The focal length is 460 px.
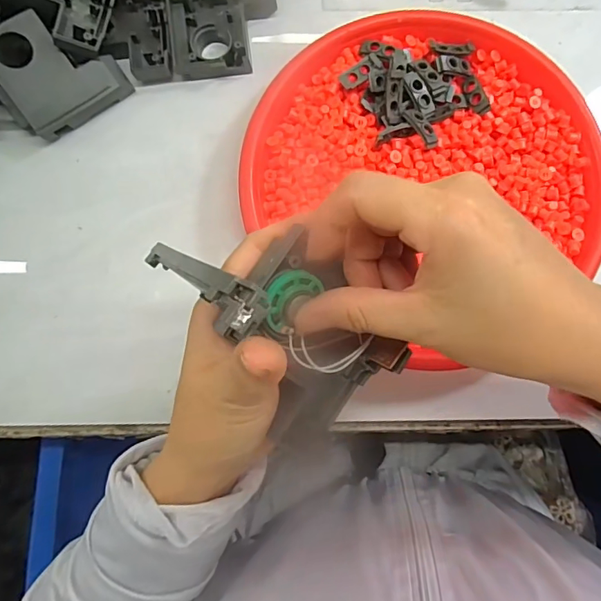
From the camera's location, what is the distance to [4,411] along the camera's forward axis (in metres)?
0.354

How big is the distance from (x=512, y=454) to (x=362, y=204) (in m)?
0.414

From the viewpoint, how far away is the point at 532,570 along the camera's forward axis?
0.722 ft

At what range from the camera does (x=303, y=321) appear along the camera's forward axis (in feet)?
0.619

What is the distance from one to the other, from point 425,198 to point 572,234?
0.216m

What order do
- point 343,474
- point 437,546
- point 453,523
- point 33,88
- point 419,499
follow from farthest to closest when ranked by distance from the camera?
point 343,474 > point 33,88 > point 419,499 > point 453,523 > point 437,546

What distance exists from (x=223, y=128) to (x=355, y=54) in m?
0.115

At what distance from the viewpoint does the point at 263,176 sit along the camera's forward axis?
32.5cm

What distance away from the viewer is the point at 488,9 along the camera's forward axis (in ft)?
1.145

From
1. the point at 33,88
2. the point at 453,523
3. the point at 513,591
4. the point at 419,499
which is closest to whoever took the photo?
the point at 513,591

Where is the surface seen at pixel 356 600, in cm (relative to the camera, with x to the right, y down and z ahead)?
(2.6, 13.0, 21.5)

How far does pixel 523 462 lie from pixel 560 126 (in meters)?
0.332

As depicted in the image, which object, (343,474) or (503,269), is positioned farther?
(343,474)

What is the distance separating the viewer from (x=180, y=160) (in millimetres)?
357

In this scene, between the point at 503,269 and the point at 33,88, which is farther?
the point at 33,88

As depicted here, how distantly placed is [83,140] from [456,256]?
32.5cm

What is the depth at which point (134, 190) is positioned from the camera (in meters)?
0.359

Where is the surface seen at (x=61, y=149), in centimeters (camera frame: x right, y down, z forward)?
(-18.2, -11.8, 36.4)

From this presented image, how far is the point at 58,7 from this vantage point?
318 mm

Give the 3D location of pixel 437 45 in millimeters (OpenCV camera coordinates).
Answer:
(102, -190, 318)

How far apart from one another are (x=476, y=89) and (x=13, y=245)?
0.359m

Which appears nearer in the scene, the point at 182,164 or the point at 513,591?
the point at 513,591

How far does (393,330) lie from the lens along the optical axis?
0.176 metres
